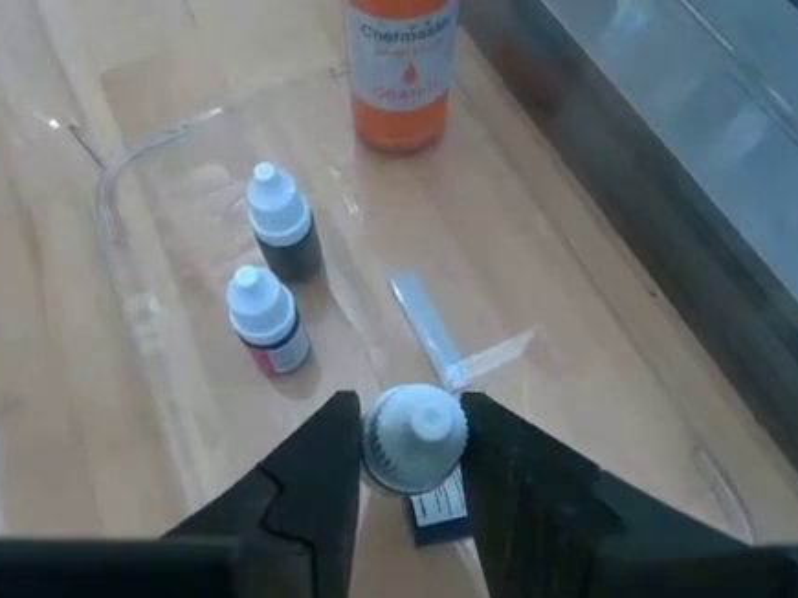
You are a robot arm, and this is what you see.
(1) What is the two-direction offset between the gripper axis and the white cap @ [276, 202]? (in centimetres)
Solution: Move 3 cm to the left and 3 cm up.
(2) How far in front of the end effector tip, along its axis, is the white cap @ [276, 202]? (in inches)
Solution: Approximately 3 in.
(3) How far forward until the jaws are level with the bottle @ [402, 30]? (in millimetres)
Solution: Looks like 82 mm.
